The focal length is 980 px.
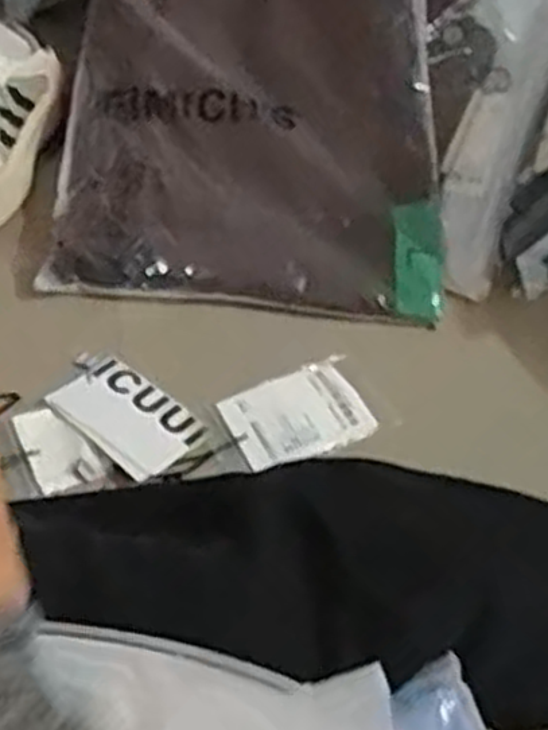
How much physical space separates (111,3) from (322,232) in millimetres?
328

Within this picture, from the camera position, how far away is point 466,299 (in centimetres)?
82.6

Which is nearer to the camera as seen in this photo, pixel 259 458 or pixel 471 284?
pixel 259 458

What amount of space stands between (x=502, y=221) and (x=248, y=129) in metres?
0.237

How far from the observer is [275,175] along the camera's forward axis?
85.1 centimetres

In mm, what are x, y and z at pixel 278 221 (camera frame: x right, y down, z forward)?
(3, -121, 828)

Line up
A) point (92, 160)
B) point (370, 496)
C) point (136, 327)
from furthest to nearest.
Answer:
point (136, 327), point (92, 160), point (370, 496)

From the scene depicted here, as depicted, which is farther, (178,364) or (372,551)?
(178,364)

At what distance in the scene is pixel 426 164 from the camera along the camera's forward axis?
33.29 inches

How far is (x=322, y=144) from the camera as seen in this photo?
2.863 ft

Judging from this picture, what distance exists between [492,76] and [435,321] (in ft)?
0.878

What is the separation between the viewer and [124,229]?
2.535ft

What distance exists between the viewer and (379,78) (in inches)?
34.67

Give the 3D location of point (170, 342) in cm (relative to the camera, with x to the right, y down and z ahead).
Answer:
(-9.6, -2.1, 90.8)

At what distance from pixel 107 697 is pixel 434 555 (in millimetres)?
227

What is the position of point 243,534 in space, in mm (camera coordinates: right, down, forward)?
(-17, 89, 521)

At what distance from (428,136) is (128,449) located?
1.277 ft

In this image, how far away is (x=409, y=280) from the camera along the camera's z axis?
0.803m

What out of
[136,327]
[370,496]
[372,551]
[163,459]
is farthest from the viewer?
[136,327]

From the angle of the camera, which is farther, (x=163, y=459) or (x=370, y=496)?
(x=163, y=459)

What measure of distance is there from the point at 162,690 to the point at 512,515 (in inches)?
11.00

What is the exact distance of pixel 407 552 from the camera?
54.5 centimetres

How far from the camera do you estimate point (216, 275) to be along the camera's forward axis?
0.788 m
